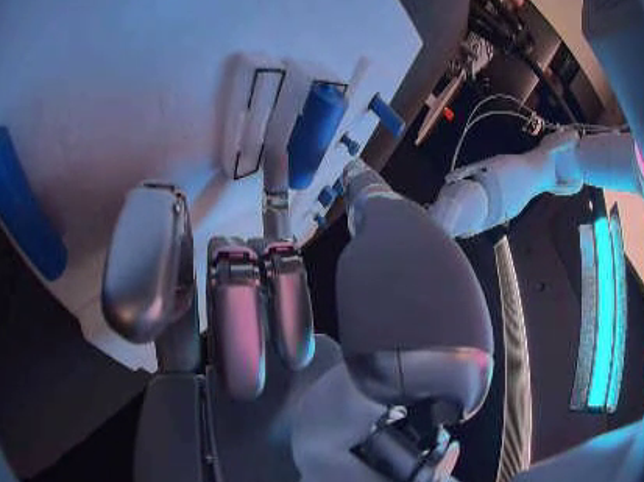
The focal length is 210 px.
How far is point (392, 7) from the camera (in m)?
0.134
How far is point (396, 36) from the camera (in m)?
0.171
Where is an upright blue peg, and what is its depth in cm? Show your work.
Pixel: (317, 133)
Edges: (293, 127), (331, 142)
Span in pixels = sqrt((331 - 293)^2 + (142 - 127)^2) = 41 px
True span ≈ 2.5 cm
Depth = focal length * true span / span in pixels = 210 * 2.5 / 41 = 12.8 cm
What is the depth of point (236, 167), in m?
0.111
